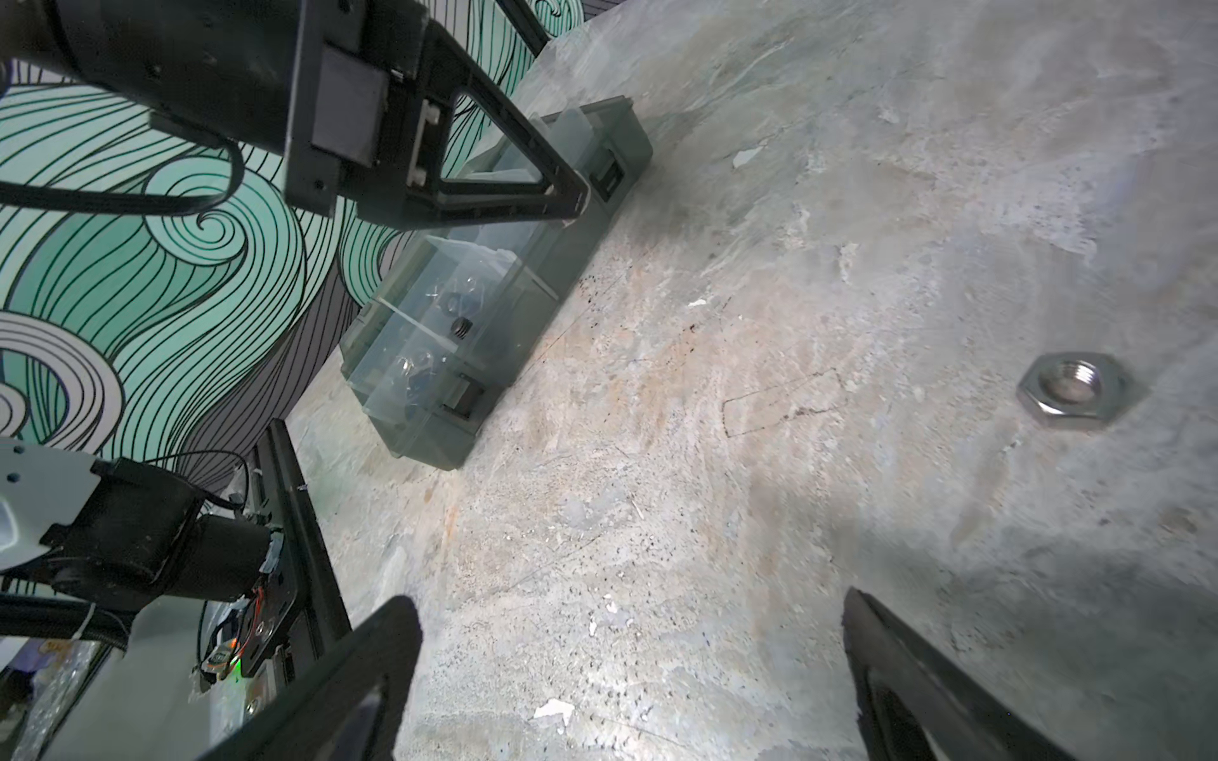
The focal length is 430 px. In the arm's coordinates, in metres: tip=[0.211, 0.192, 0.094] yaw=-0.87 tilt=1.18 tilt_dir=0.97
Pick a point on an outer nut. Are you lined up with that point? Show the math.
Outer nut: pixel (1072, 392)
Spot straight below the gripper: (756, 654)
Error right in the picture ≈ 0.117 m
Error up in the picture ≈ 0.060 m
Picture right, in the arm's axes = (cos(yaw), sin(yaw)) = (cos(-0.87), sin(-0.87)) = (0.645, -0.764)
Picture up, in the arm's axes = (-sin(yaw), cos(yaw)) = (0.764, 0.645)
Move = error right · picture right + error up · picture up = 0.117 · (0.645, -0.764) + 0.060 · (0.764, 0.645) = (0.121, -0.051) m
New position = tip + move = (0.211, 0.192) + (0.121, -0.051) = (0.332, 0.141) m
Distance to move = √(0.121² + (-0.051)²) = 0.131 m
Lined up (within 0.02 m)? 0.131 ≥ 0.02, so no
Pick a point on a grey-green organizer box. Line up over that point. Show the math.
Grey-green organizer box: pixel (438, 344)
Spot straight below the gripper: (756, 654)
Error right in the picture ≈ -0.208 m
Error up in the picture ≈ 0.205 m
Picture right, in the arm's axes = (cos(yaw), sin(yaw)) = (cos(-0.87), sin(-0.87)) = (0.645, -0.764)
Picture up, in the arm's axes = (-sin(yaw), cos(yaw)) = (0.764, 0.645)
Move = error right · picture right + error up · picture up = -0.208 · (0.645, -0.764) + 0.205 · (0.764, 0.645) = (0.022, 0.291) m
New position = tip + move = (0.211, 0.192) + (0.022, 0.291) = (0.233, 0.483) m
Distance to move = √(0.022² + 0.291²) = 0.292 m
Already lined up (within 0.02 m)? 0.292 ≥ 0.02, so no
